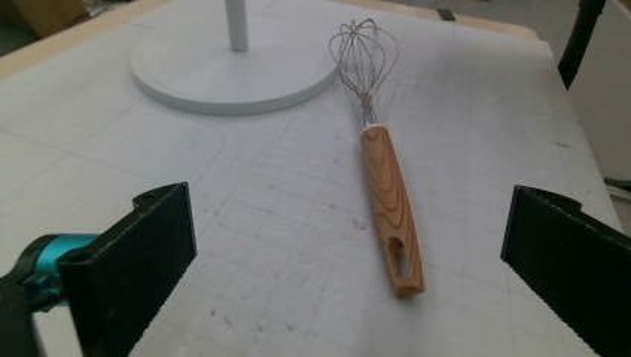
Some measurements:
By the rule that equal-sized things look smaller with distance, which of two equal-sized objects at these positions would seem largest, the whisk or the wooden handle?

the wooden handle

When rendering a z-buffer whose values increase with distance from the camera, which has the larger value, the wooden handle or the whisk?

the whisk

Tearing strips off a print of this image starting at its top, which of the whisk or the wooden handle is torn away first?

the whisk

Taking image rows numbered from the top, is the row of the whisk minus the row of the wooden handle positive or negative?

negative

